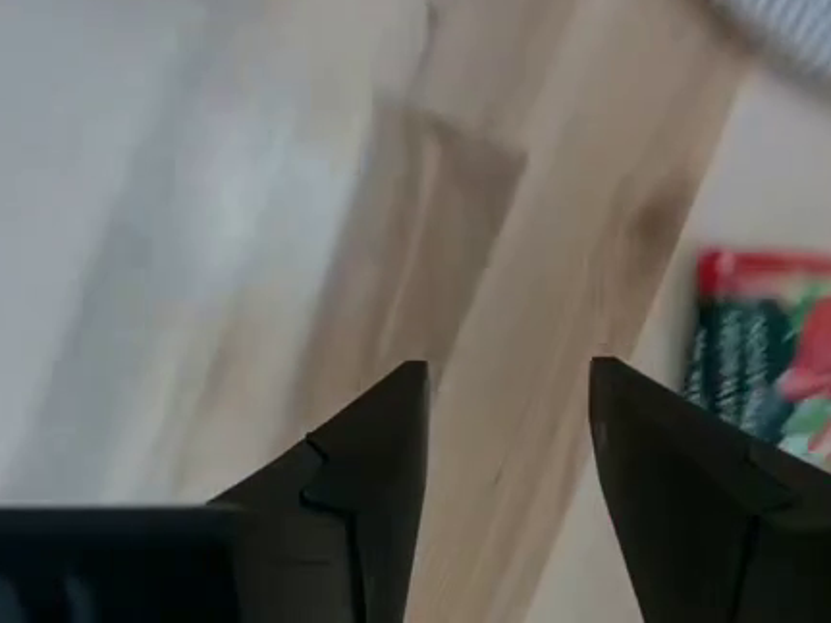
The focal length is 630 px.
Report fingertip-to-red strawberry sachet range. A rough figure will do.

around 4 inches

